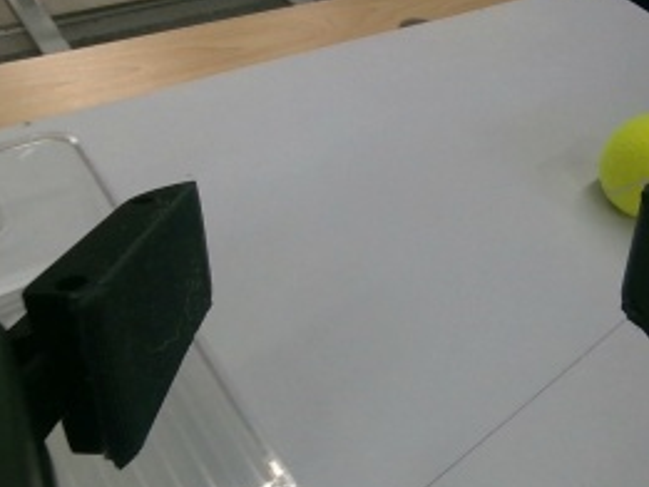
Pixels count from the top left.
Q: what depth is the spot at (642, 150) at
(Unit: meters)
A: 0.303 m.
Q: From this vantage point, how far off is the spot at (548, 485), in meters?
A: 0.219 m.
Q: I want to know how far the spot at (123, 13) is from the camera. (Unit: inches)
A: 69.8 in.
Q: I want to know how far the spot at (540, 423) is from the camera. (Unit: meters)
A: 0.238 m.
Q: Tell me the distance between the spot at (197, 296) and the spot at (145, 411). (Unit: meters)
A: 0.025 m.
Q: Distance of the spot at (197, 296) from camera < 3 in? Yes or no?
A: No.
